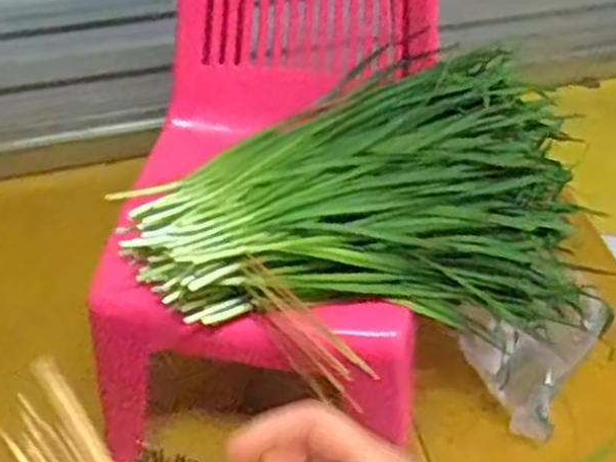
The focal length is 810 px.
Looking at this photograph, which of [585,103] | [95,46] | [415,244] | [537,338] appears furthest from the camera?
[585,103]

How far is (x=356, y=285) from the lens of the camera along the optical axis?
77.8 cm

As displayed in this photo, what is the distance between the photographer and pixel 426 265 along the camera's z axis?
31.42 inches

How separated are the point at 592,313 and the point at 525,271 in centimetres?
13.7

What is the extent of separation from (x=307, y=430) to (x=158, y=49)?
3.160 feet

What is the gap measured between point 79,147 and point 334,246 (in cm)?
75.6

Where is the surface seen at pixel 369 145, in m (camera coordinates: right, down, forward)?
(0.060, -0.084, 0.787)

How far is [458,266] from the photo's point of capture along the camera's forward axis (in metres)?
0.814

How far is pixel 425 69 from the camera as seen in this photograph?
84.1cm

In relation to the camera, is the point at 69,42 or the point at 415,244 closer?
the point at 415,244

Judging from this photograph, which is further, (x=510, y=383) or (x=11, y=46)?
(x=11, y=46)

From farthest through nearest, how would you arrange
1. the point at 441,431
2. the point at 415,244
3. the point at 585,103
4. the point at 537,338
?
the point at 585,103
the point at 441,431
the point at 537,338
the point at 415,244

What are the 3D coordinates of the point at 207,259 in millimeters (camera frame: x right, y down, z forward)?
(-89, 25, 728)

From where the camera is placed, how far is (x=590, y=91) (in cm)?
138.5

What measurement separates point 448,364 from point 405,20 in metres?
0.456

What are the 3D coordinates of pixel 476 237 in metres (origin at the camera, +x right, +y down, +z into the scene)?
(0.175, 0.007, 0.828)

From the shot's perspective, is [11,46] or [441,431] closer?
[441,431]

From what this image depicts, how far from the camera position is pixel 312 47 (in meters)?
1.176

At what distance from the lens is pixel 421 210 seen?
31.27 inches

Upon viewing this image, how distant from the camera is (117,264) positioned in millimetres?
812

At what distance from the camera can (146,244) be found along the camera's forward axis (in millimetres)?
740

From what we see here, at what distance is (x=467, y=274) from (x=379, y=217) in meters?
0.120

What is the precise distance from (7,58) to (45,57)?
58 millimetres
